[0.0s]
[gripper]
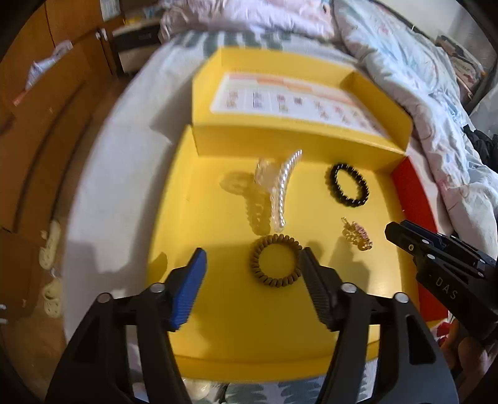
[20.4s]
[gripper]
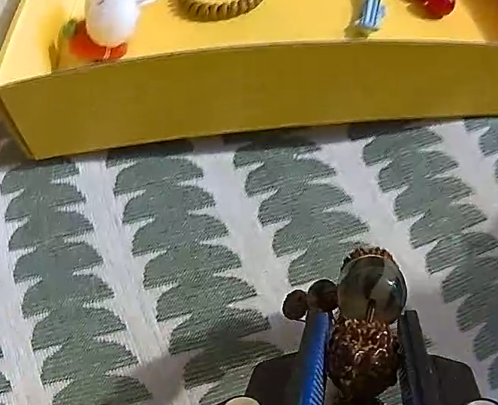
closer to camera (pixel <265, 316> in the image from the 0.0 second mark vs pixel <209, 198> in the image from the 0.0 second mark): pixel <265, 316> in the image from the 0.0 second mark
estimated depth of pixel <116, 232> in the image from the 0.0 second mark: 18.7 cm
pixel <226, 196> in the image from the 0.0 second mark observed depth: 22.5 cm
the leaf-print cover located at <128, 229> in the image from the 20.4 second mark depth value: 21.9 cm
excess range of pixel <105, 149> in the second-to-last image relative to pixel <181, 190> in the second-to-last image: 4.7 cm
